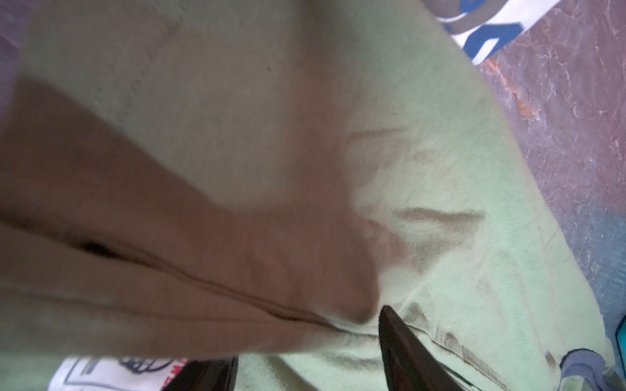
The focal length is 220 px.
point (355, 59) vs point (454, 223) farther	point (454, 223)
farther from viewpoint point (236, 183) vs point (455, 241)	point (455, 241)
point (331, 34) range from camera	8.3 cm
